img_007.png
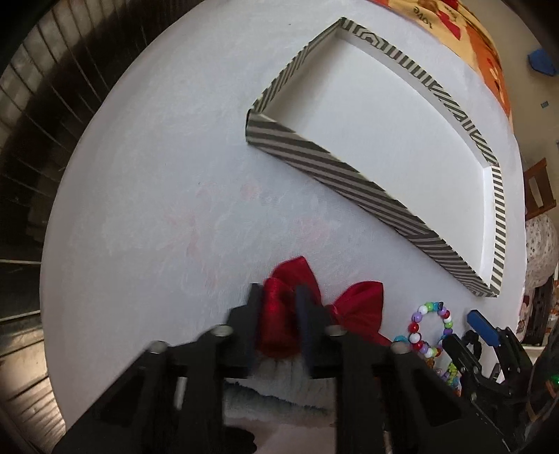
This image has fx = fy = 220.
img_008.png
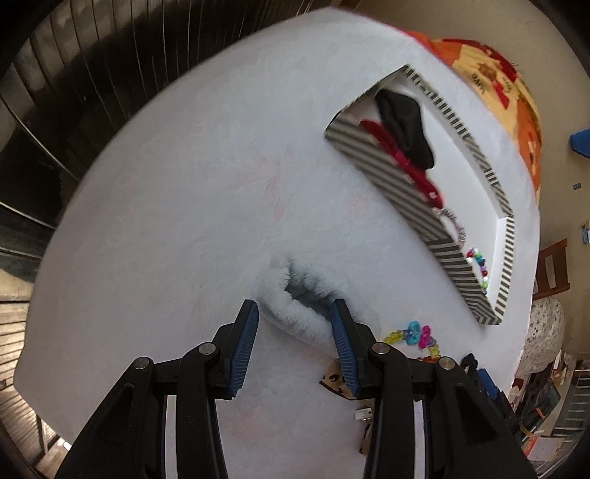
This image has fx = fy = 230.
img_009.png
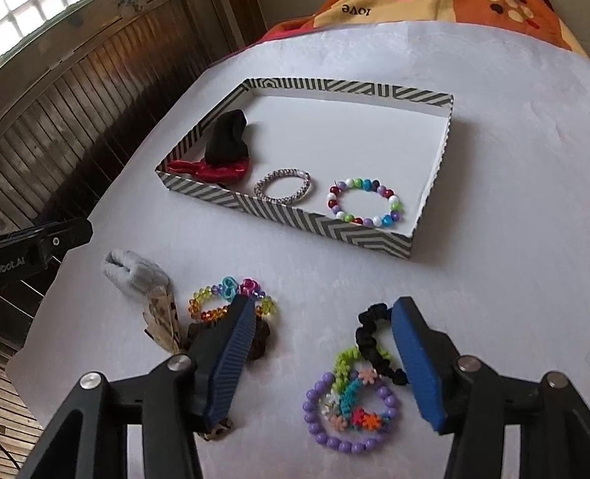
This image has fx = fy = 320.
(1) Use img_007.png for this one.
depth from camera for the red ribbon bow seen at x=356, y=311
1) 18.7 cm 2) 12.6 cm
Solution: 2
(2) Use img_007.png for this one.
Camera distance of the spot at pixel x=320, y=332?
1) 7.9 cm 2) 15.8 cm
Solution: 1
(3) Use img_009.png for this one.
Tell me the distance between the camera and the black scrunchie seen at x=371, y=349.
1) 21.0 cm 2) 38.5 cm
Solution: 1
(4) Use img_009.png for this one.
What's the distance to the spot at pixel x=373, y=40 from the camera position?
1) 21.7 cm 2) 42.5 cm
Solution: 2
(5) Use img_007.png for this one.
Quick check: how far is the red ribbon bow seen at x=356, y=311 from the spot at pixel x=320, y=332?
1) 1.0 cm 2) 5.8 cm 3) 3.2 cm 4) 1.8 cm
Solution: 2
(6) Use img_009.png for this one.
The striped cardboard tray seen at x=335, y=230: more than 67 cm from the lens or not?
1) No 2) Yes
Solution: 1
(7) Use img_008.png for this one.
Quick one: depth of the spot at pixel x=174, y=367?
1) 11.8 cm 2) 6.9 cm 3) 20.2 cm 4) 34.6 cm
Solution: 2
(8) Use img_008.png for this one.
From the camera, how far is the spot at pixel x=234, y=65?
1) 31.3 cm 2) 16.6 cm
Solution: 2
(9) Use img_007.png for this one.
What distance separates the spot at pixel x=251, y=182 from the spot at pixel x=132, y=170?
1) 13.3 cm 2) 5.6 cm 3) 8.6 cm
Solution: 3
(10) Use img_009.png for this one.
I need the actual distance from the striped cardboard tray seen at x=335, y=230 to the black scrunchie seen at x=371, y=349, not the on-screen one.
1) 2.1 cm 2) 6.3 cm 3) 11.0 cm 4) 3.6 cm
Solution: 3
